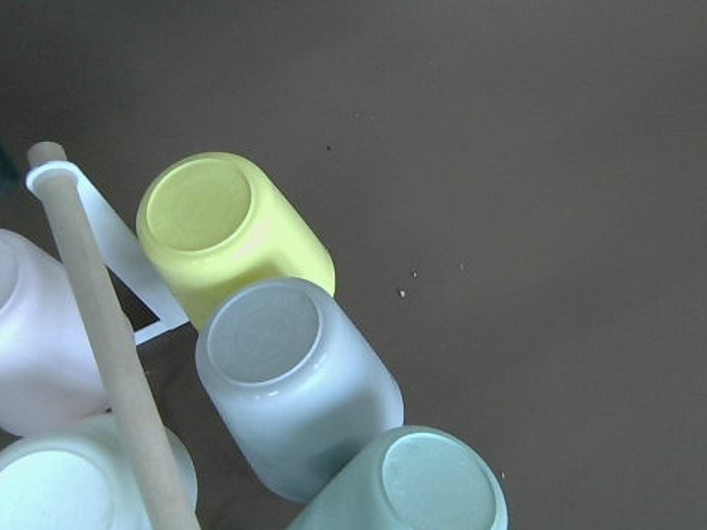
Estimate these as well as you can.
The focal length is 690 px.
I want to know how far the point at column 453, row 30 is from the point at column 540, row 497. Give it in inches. 13.3
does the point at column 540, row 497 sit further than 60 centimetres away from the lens Nope.
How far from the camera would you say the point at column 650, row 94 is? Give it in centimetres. 47.4
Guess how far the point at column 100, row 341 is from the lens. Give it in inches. 9.8
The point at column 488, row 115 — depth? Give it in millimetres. 481
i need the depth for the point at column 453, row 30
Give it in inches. 20.3
